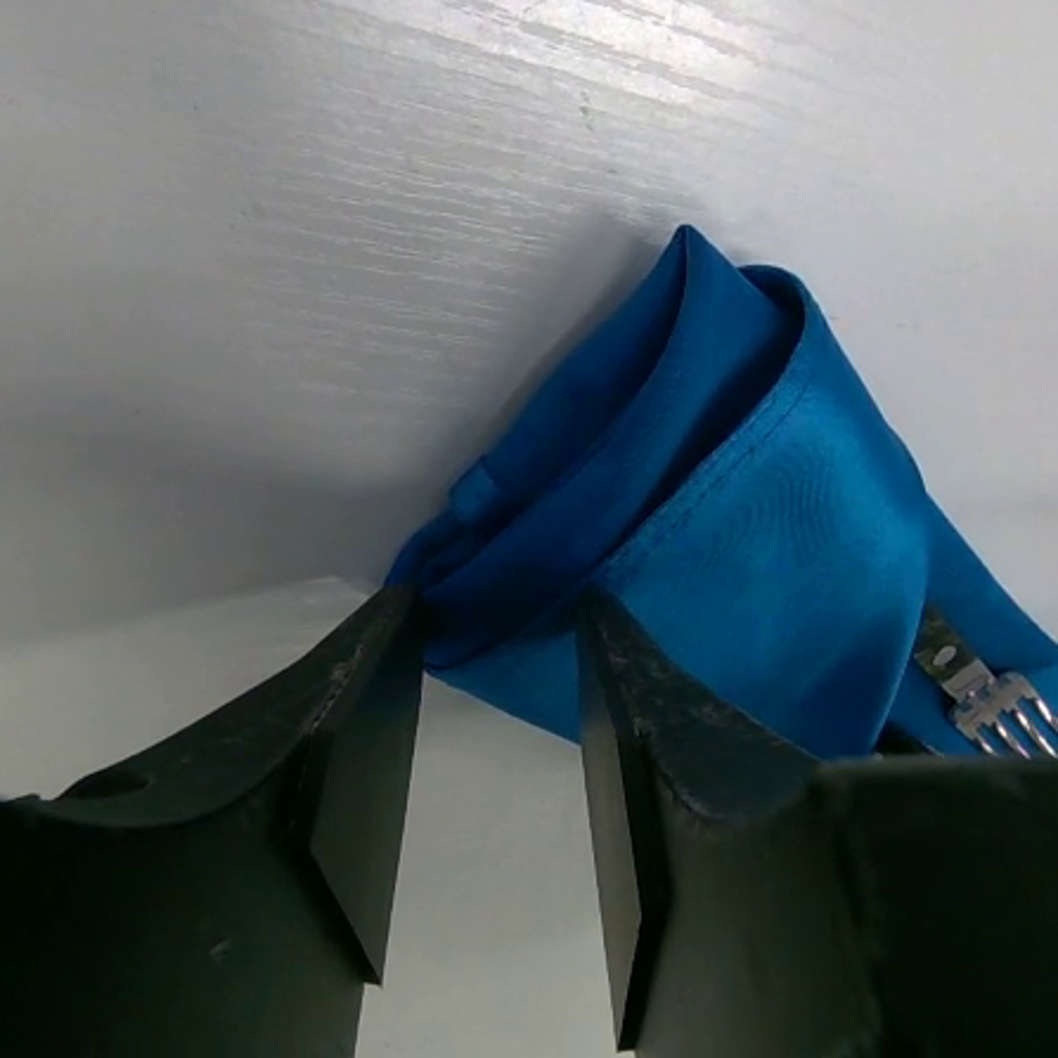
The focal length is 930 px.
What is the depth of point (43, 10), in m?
0.100
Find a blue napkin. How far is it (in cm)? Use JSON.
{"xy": [704, 465], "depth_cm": 14.7}
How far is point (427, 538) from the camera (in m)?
0.155
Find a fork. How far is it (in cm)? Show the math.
Position in the image: (988, 701)
Endpoints: (959, 729), (1016, 672)
Span in the image = √((1016 − 959)² + (729 − 672)²) = 81 px
Real span ≈ 2.2 cm
Distance from the camera = focal length × real span ÷ span in the image = 930 × 2.2 ÷ 81 = 25.3 cm
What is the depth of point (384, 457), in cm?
14.7
